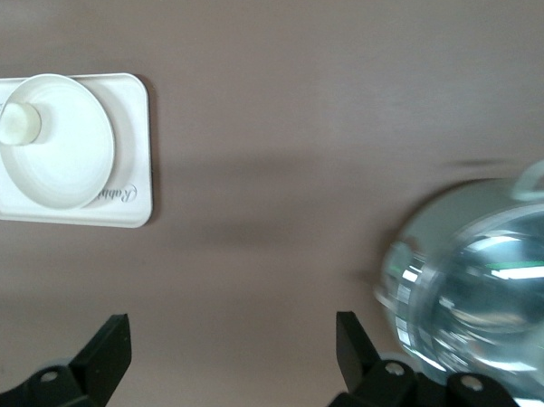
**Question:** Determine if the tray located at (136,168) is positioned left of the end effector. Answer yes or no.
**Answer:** yes

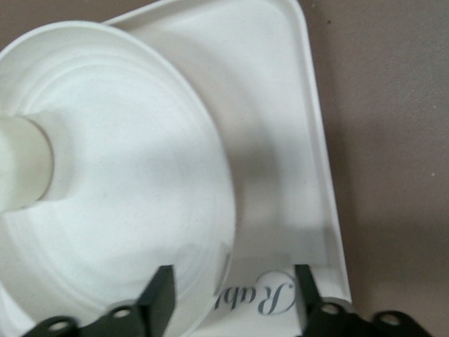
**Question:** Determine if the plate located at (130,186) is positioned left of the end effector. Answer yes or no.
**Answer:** yes

